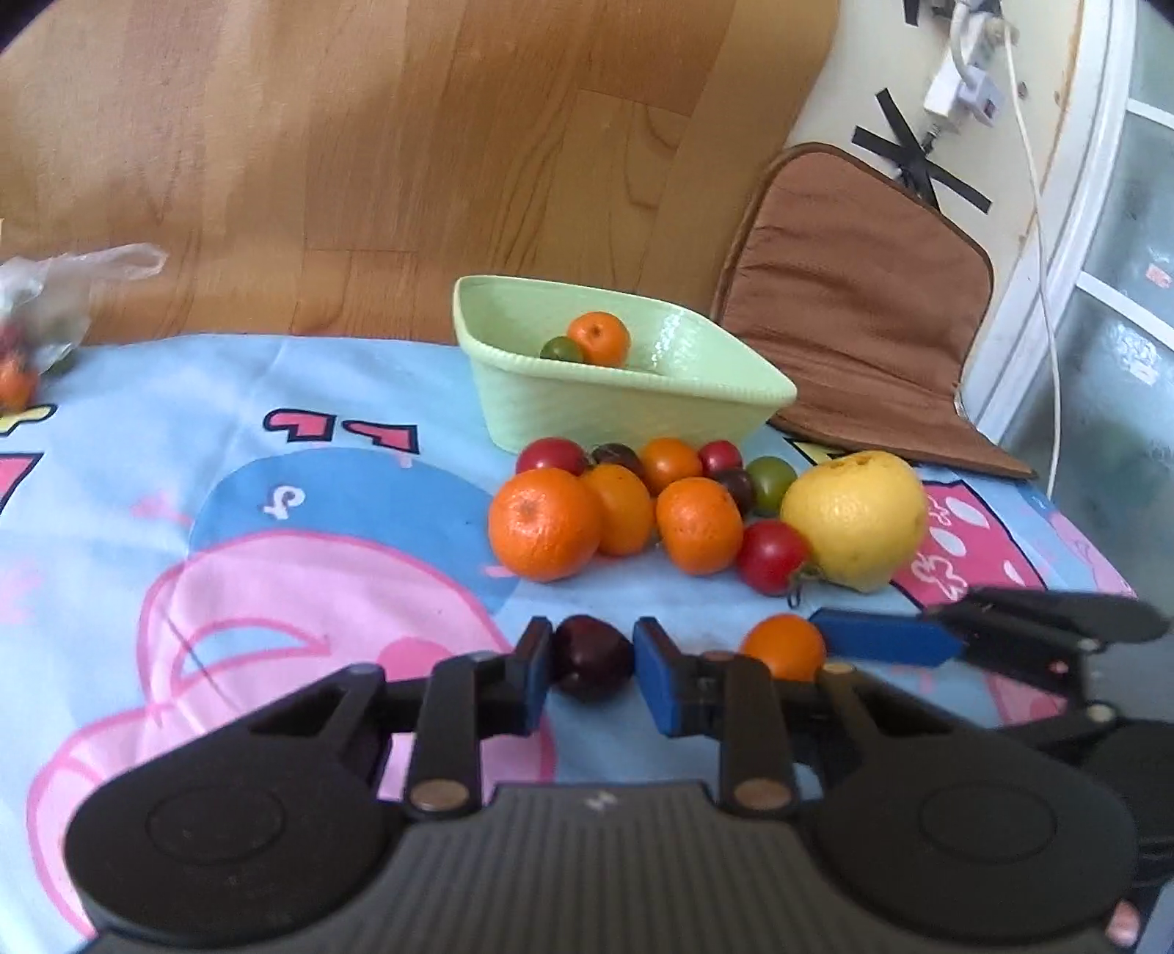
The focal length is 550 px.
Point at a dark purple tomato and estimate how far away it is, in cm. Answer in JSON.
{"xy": [591, 655], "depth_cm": 14.3}
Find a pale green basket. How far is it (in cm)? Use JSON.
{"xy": [615, 382], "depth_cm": 21.7}
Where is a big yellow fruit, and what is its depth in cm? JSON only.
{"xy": [854, 518], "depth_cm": 19.3}
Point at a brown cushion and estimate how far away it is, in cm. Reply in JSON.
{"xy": [850, 309], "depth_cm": 45.2}
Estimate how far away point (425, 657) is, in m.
0.149
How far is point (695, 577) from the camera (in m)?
0.206
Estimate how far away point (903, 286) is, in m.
0.449
